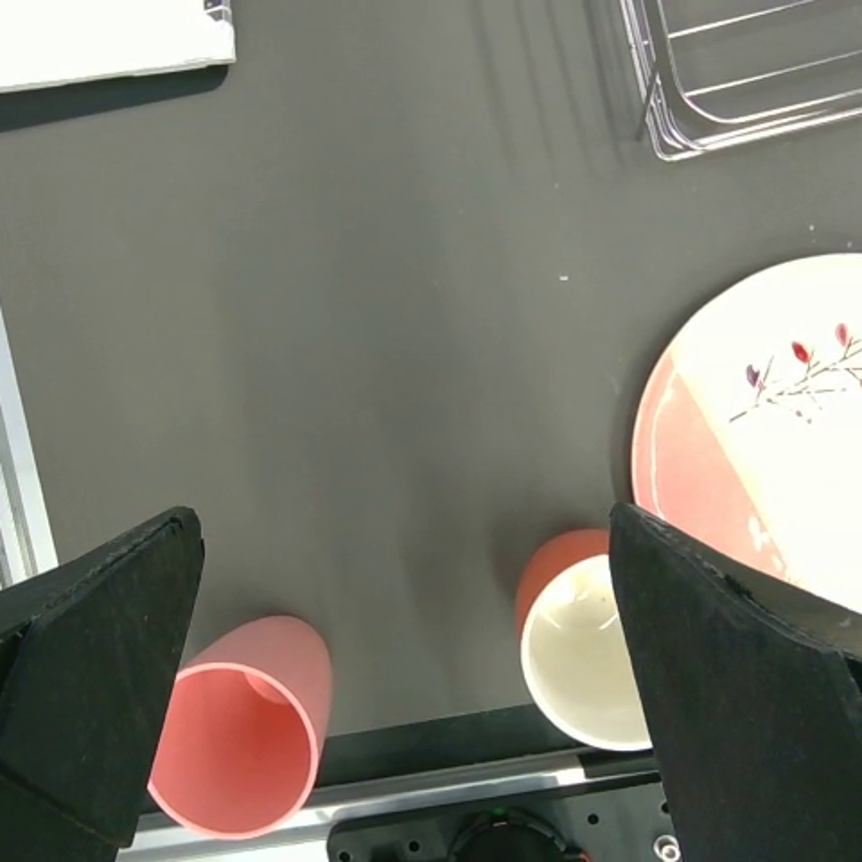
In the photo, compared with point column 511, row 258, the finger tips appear lower.
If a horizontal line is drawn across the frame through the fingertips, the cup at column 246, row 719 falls below it.
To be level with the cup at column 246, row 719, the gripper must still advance 0.04 meters.
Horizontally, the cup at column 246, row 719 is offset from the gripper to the left.
